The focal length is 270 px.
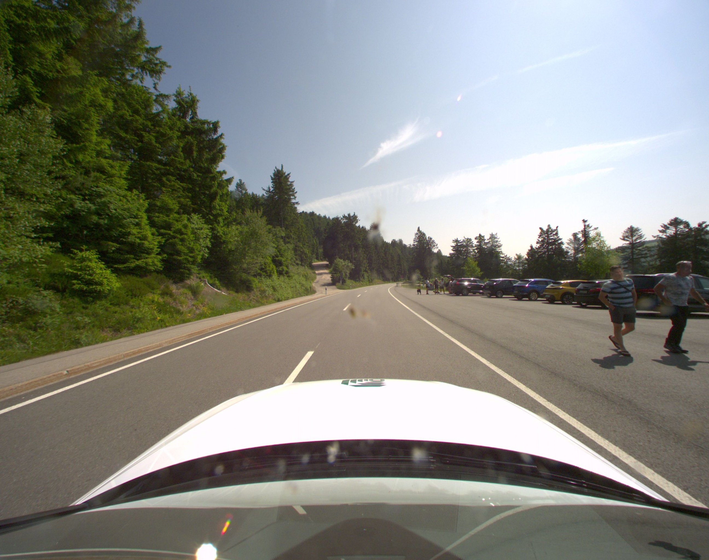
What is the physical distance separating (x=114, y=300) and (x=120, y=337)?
1837 mm

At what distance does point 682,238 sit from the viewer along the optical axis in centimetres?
5426

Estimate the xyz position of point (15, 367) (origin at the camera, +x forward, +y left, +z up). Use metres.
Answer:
(5.10, 6.61, -1.69)

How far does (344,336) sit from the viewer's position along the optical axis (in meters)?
7.26

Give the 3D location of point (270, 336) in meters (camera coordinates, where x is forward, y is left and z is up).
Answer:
(7.39, 2.46, -1.61)

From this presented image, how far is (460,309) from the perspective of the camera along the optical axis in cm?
1282

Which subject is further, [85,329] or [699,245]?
[699,245]

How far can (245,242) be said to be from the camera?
834 inches

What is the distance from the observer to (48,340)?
6.57m

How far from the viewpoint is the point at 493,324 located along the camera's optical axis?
27.9 feet

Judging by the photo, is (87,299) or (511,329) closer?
(511,329)

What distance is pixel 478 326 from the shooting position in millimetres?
8336

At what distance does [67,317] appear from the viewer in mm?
7452

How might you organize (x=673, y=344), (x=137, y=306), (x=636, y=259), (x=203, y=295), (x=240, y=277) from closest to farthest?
(x=673, y=344) < (x=137, y=306) < (x=203, y=295) < (x=240, y=277) < (x=636, y=259)

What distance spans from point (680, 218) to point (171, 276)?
304ft

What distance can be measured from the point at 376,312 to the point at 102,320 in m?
9.80

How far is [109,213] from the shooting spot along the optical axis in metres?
10.9

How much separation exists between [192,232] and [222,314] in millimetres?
6223

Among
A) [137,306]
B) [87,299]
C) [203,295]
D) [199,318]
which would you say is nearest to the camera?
[87,299]

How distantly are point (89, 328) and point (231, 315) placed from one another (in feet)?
18.0

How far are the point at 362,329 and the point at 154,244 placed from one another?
11.1 m

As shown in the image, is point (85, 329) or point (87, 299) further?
point (87, 299)

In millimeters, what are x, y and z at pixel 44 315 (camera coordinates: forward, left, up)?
(6951, 8251, -973)
